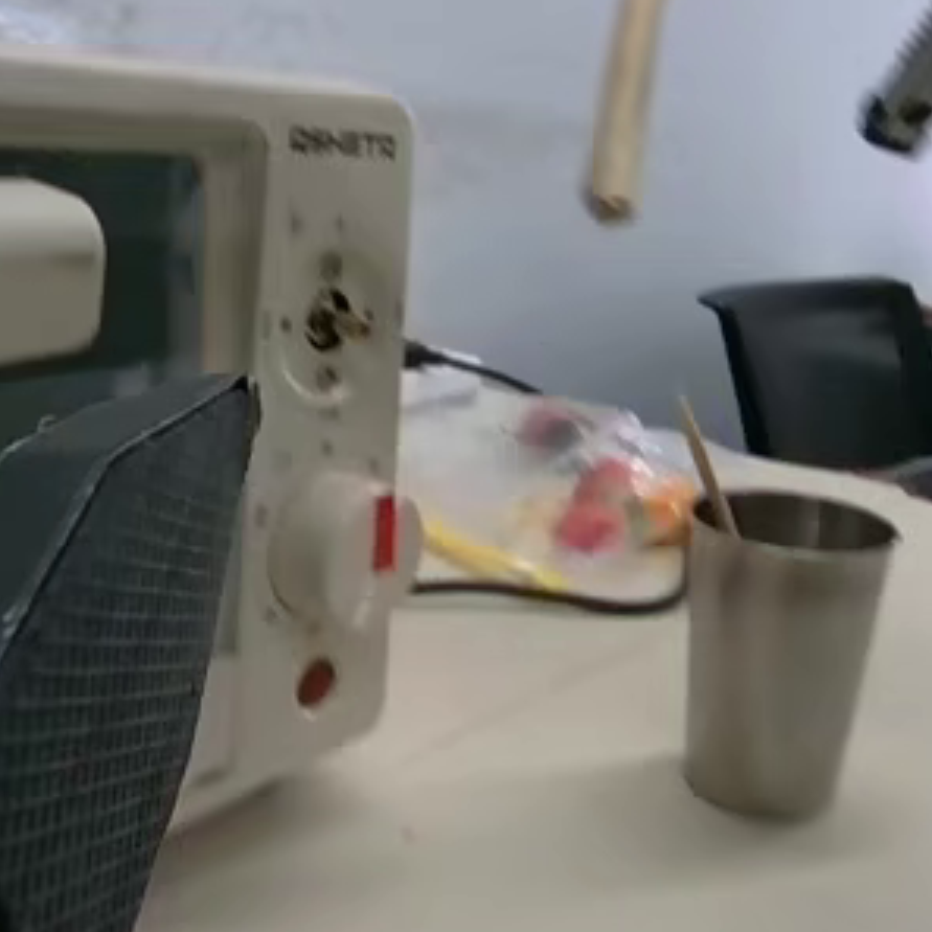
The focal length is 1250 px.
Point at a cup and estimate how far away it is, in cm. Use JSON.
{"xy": [786, 594], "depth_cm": 35.8}
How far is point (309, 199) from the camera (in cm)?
28.0
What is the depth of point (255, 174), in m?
0.265
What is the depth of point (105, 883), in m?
0.071
